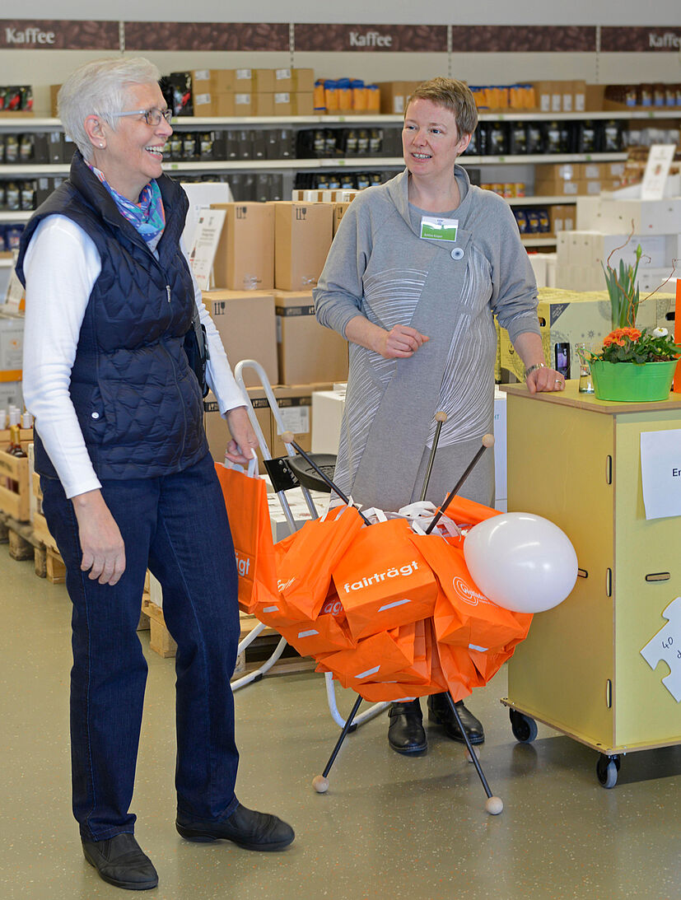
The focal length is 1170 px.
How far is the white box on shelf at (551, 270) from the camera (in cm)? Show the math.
Endpoints: (550, 253), (552, 287)
Real size ~ 19.9 cm
Apparent size = sqrt((552 - 550)**2 + (287 - 253)**2) = 34 px
Distance = focal length * real size / apparent size = 1170 * 19.9 / 34 = 684.8 cm
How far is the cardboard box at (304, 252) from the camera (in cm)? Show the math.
Endpoints: (304, 201), (301, 291)
Real size ~ 36.4 cm
Apparent size = sqrt((304 - 301)**2 + (291 - 201)**2) = 90 px
Distance = focal length * real size / apparent size = 1170 * 36.4 / 90 = 473.2 cm
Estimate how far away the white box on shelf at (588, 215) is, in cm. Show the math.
Endpoints: (587, 196), (587, 230)
Real size ~ 21.2 cm
Apparent size = 230 - 196 = 34 px
Distance = focal length * real size / apparent size = 1170 * 21.2 / 34 = 729.5 cm
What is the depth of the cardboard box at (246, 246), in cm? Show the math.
Endpoints: (242, 202), (242, 290)
Real size ~ 36.3 cm
Apparent size = 290 - 202 = 88 px
Distance = focal length * real size / apparent size = 1170 * 36.3 / 88 = 482.6 cm
